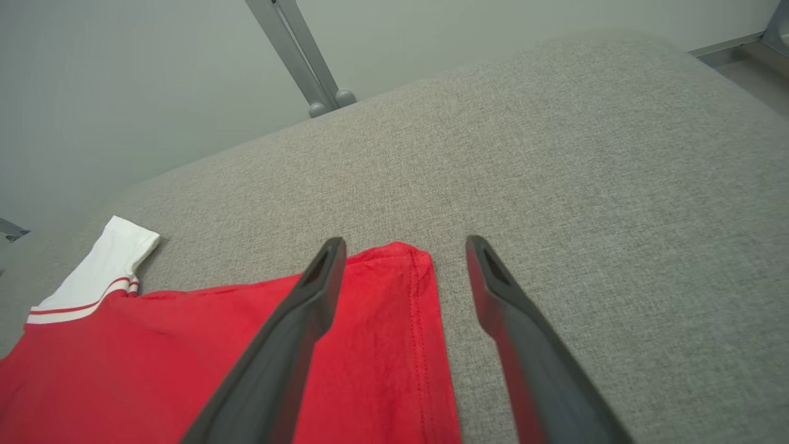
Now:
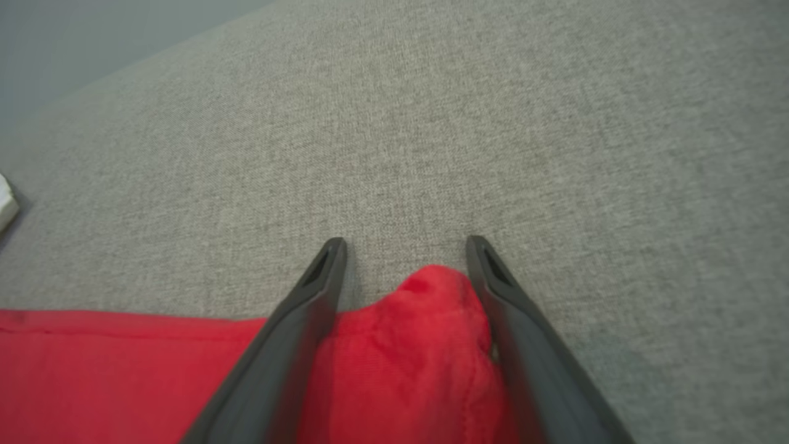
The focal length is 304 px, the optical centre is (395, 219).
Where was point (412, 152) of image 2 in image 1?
[391, 203]
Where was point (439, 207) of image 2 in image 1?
[403, 226]
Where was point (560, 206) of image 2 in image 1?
[454, 222]
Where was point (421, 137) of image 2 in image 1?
[396, 196]
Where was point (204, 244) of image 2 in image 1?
[289, 250]
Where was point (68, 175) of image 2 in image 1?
[194, 222]
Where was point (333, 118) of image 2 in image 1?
[353, 189]
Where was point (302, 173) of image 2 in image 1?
[339, 215]
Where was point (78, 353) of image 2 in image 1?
[222, 305]
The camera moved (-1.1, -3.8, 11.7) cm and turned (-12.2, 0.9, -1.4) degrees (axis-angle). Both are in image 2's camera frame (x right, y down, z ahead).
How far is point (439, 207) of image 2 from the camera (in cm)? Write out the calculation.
Same point in image 1: (403, 226)
Lens distortion: small
Without the rotation = (403, 226) rotated by (12.2, -0.9, 1.4) degrees = (399, 161)
Shift in y = 161 − 207 = -46 px
Pixels from centre = 161 − 219 = -58 px
Depth = (focal length × move down − pixels from centre × move ahead) ÷ shift = (304 × (-3.8) − (-58) × 11.7) ÷ (-46) = (-1155.2 − (-678.6)) ÷ (-46) = -476.6 ÷ (-46) = 10.4 cm
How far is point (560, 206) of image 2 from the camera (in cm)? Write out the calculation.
Same point in image 1: (454, 222)
Lens distortion: small
Without the rotation = (454, 222) rotated by (12.2, -0.9, 1.4) degrees = (451, 158)
Shift in x = 451 − 560 = -109 px
Pixels from centre = 451 − 395 = 56 px
Depth = (focal length × move right − pixels from centre × move ahead) ÷ shift = (304 × (-1.1) − 56 × 11.7) ÷ (-109) = (-334.4 − 655.2) ÷ (-109) = -989.6 ÷ (-109) = 9.1 cm
